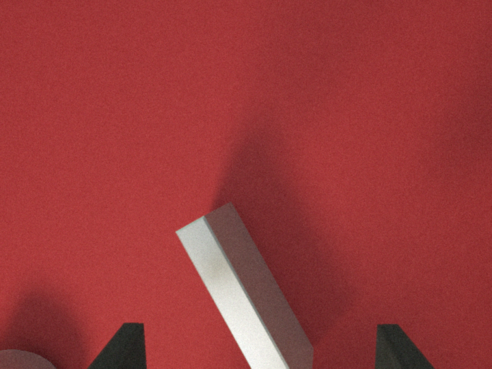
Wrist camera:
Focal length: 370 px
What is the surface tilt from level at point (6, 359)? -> around 90°
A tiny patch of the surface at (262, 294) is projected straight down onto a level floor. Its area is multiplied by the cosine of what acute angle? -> around 90°
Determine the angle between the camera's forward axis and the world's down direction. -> around 14°
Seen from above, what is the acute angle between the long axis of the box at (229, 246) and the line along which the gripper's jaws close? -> around 60°
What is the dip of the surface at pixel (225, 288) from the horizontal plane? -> around 0°
